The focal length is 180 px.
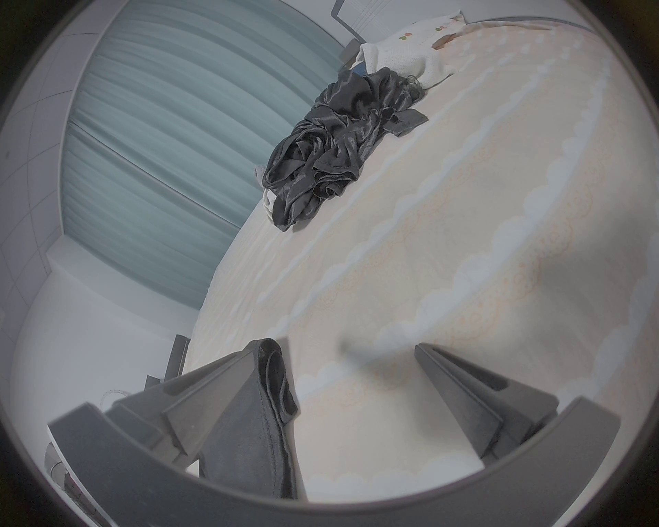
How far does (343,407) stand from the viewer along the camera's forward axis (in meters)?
0.094

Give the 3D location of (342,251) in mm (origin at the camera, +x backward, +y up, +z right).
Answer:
(-168, 12, 13)

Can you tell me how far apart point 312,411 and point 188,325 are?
2819 mm

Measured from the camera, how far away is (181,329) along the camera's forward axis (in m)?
1.900

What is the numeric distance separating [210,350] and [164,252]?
6.249 feet

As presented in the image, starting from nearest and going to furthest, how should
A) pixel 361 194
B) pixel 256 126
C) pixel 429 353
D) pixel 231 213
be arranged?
pixel 429 353, pixel 361 194, pixel 256 126, pixel 231 213

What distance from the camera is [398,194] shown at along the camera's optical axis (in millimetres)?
144

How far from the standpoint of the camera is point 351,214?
18.5 cm

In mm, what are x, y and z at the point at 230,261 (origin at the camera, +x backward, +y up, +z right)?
(-824, 11, -497)

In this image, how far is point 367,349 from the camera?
104mm

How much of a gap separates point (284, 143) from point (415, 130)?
202 mm

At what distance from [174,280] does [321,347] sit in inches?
100.01

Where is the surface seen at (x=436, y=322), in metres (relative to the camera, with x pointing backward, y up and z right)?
(-0.081, -0.030, 0.055)

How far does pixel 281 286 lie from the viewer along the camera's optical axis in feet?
0.765

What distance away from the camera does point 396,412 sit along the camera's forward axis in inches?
2.84

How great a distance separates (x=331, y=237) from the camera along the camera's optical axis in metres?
0.194

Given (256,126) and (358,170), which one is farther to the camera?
(256,126)

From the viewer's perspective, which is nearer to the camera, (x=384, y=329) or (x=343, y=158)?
(x=384, y=329)

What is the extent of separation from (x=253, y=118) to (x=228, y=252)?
1001mm

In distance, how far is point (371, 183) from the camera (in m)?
0.183

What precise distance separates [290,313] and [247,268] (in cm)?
29.5

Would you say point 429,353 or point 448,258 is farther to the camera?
point 448,258

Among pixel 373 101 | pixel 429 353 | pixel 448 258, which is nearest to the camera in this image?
pixel 429 353
